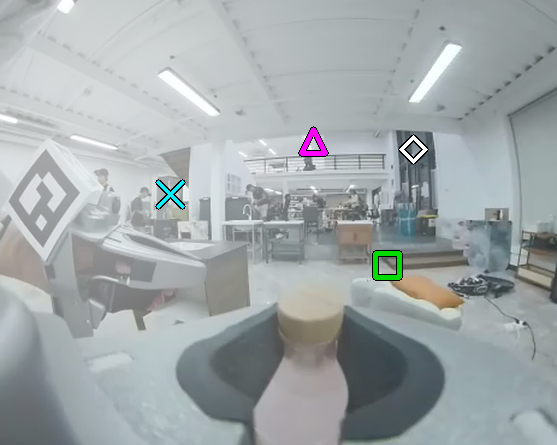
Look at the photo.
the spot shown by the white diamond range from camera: 559 cm
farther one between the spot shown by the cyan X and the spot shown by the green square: the spot shown by the cyan X
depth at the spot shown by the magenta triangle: 744 cm
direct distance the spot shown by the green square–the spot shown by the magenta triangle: 640 cm
